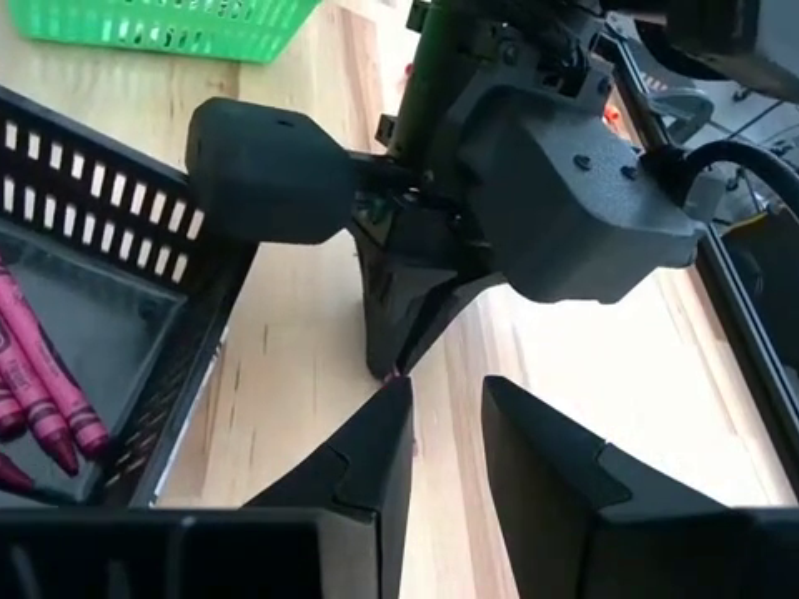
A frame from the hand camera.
If I tell the robot to shift its gripper leftward in the camera frame, will that help it reach the magenta crayon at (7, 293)?
yes

Which way, right or left, should the robot turn its wrist to bring the magenta crayon to the middle of the picture?
left

A card covers exactly one half of the image, right or left. Which half must it be if the green tray at (240, 30) is showing?
right

